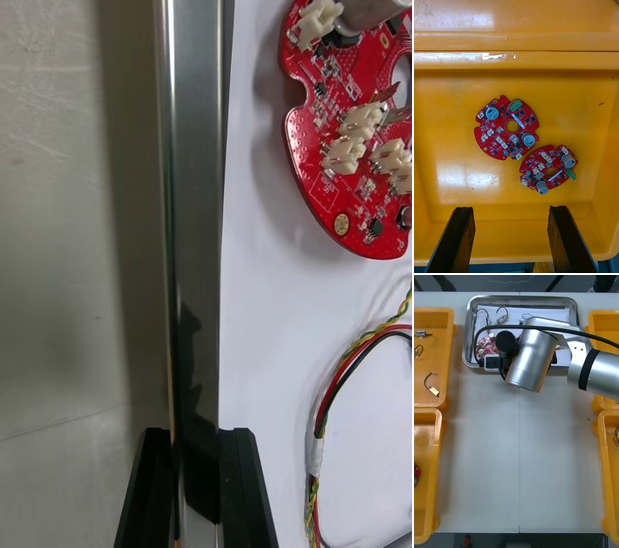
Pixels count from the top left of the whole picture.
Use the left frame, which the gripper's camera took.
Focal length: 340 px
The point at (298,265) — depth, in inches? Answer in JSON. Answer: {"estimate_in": 5.1}
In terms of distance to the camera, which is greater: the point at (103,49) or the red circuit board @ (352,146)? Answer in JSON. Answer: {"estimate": "red circuit board @ (352,146)"}
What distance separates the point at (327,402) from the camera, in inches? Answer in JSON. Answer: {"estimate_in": 6.1}
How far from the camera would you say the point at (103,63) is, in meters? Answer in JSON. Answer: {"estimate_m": 0.082}
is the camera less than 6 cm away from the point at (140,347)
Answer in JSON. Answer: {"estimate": false}
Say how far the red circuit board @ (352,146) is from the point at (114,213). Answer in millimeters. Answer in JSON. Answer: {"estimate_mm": 83}
